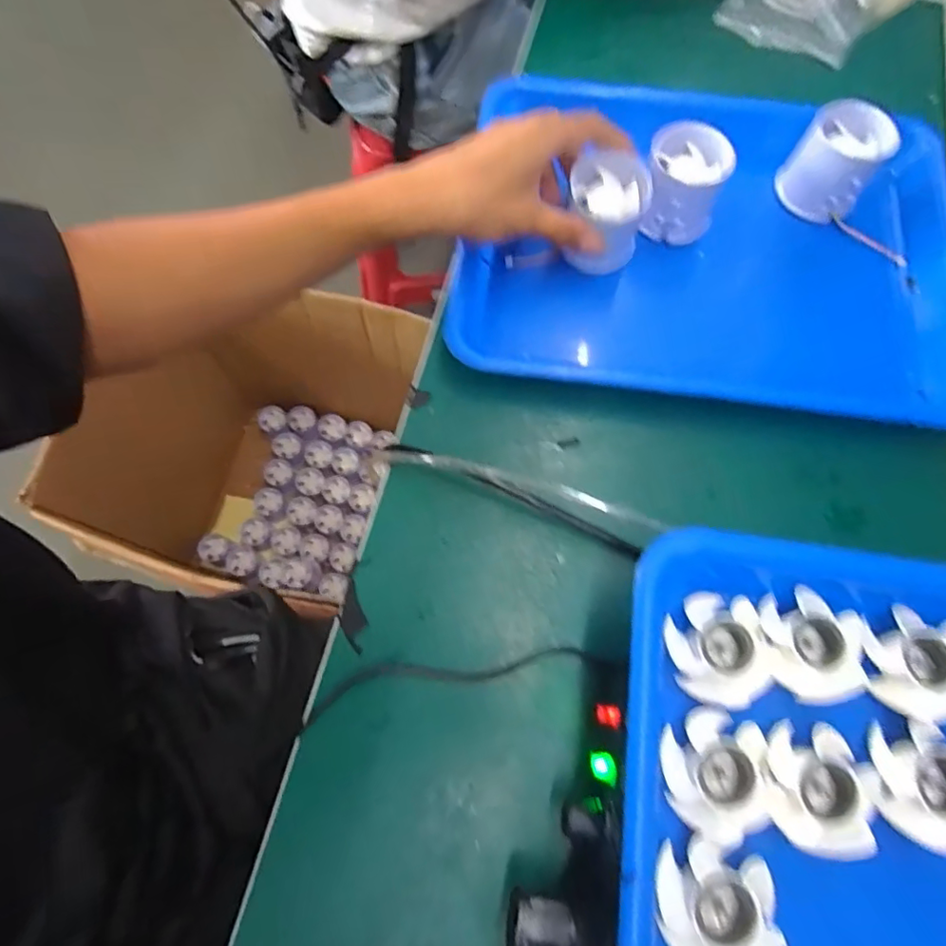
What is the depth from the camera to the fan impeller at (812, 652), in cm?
24.1
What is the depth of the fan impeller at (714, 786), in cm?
22.5
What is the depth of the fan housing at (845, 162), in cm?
39.1
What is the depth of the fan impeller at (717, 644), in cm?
24.3
